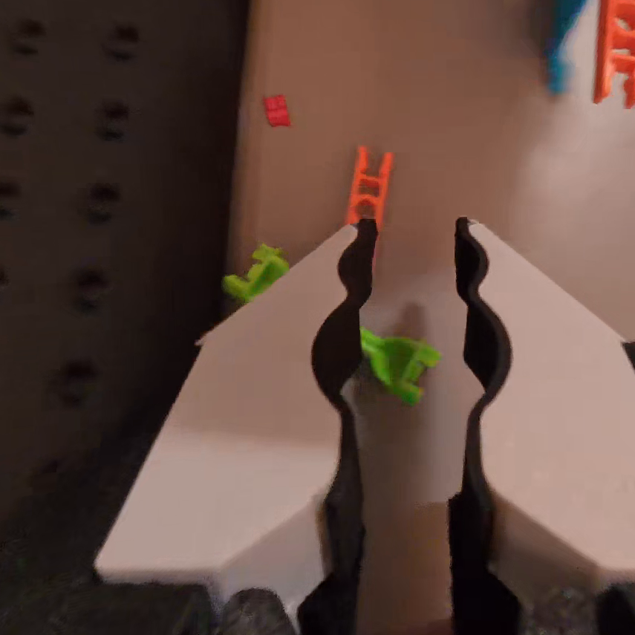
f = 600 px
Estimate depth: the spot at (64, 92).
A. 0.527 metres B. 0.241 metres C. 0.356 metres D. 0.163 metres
D
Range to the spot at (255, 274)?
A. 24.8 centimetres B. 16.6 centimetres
B
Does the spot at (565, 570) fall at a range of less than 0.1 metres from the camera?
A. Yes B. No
A
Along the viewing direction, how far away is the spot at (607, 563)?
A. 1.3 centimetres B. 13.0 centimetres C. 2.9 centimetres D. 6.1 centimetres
D
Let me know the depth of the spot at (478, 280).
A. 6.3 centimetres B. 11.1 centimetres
B
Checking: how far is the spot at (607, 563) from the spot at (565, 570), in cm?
0.5 centimetres
